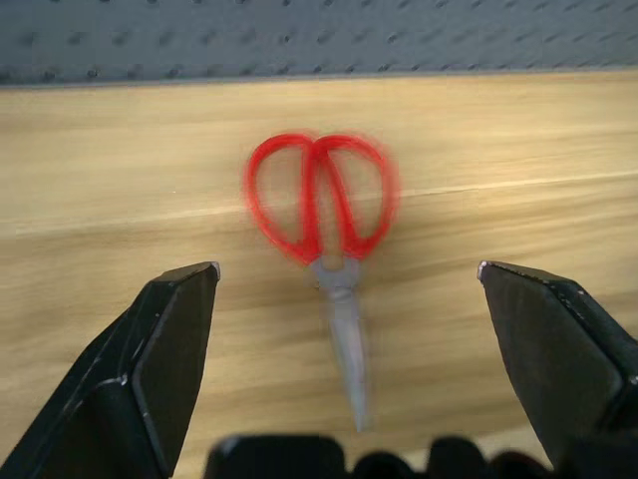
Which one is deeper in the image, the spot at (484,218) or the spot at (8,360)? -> The spot at (484,218) is deeper.
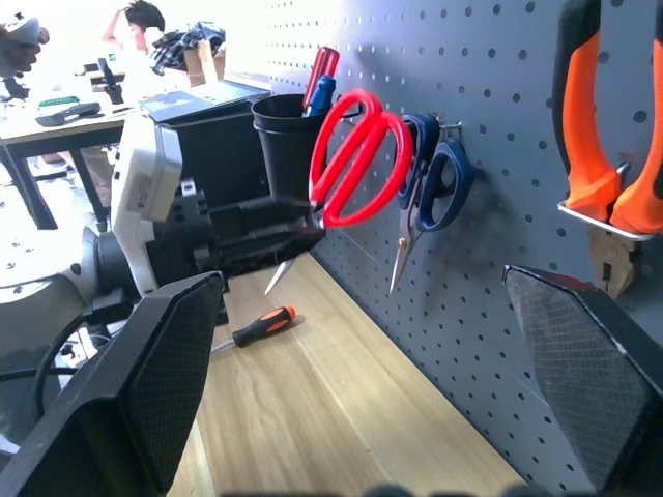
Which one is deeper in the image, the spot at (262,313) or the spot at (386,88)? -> The spot at (262,313) is deeper.
